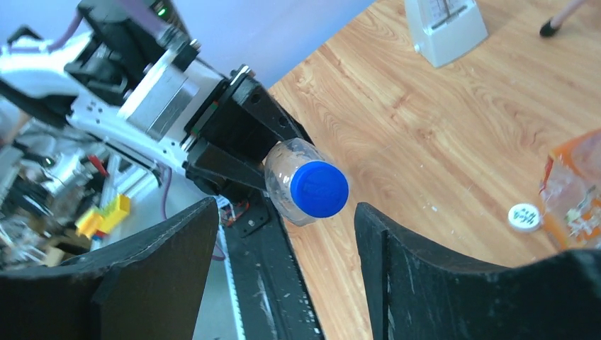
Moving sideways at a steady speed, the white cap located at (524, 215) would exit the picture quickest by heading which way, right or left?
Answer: right
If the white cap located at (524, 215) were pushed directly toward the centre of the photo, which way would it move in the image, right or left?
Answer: left
